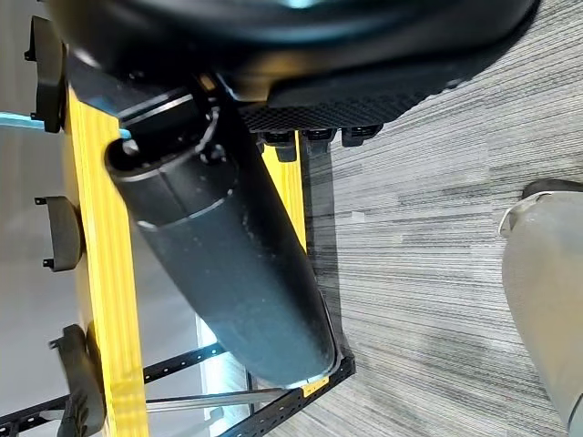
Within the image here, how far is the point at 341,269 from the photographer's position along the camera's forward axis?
827 mm

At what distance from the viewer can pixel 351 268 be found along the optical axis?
799 mm

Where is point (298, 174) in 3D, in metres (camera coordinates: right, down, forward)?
(0.022, -0.135, 0.701)

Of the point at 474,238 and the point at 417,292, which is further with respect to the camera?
the point at 417,292

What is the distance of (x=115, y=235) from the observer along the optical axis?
0.44m

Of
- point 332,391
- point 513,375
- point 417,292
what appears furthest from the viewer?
point 332,391

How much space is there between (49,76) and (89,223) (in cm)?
28.2

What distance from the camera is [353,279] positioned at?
79.2 cm

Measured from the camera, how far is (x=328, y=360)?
103 mm

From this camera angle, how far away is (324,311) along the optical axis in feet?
0.32

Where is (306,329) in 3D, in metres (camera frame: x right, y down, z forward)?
(0.006, 0.033, 0.090)

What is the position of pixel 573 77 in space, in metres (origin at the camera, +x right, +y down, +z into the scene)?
(0.472, -0.248, 0.444)

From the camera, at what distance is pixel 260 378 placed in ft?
0.32

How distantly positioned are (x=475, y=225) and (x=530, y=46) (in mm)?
334

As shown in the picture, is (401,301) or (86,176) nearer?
(86,176)

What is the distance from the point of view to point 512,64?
506mm

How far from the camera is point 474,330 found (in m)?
0.58

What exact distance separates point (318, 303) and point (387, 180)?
670 millimetres

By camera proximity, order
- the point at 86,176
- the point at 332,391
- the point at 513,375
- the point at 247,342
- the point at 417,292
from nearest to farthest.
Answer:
the point at 247,342 < the point at 86,176 < the point at 513,375 < the point at 417,292 < the point at 332,391

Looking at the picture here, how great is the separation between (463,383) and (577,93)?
589mm

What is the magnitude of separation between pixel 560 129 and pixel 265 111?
0.62 metres

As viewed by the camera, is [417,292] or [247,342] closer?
[247,342]

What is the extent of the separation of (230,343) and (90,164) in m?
0.47
